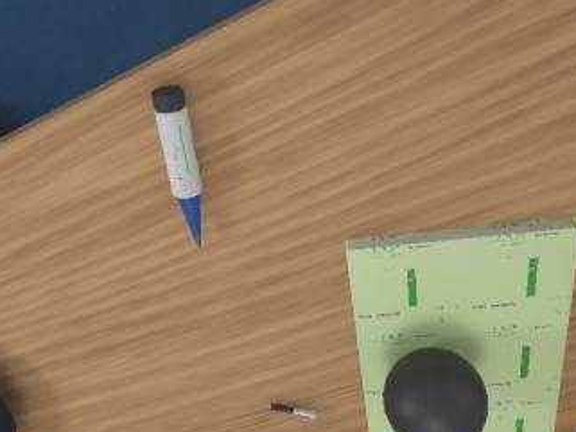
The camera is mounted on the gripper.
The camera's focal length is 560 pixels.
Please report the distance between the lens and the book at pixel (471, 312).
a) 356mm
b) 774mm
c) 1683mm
a) 356mm
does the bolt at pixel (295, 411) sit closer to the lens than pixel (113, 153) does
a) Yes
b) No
b) No
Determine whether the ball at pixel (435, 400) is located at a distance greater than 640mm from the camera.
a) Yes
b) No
b) No
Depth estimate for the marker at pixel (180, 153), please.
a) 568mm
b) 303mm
b) 303mm
